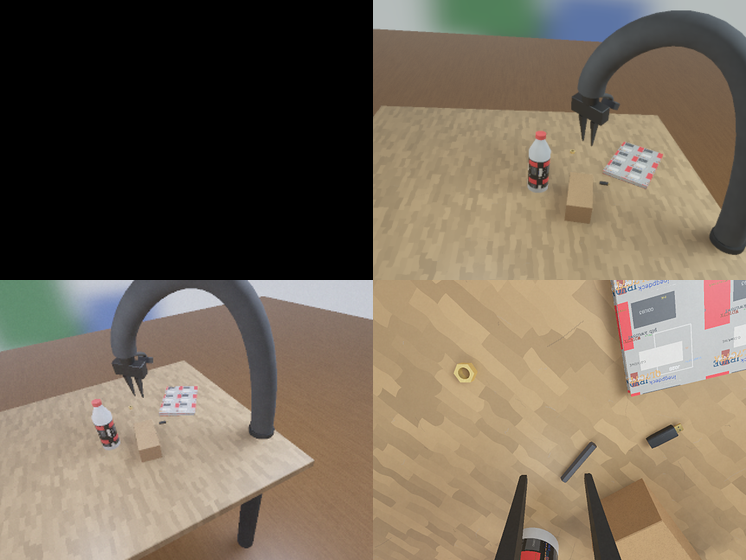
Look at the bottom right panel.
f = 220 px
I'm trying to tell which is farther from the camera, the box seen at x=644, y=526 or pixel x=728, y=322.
The box seen at x=644, y=526.
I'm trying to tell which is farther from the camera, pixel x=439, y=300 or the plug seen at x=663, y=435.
The plug seen at x=663, y=435.
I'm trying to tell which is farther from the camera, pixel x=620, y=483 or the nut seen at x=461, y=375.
Pixel x=620, y=483.
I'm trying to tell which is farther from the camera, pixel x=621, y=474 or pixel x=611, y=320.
Pixel x=621, y=474.
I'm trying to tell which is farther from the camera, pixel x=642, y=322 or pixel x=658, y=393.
Pixel x=658, y=393.
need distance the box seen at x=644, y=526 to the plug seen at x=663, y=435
Approx. 8.4cm.
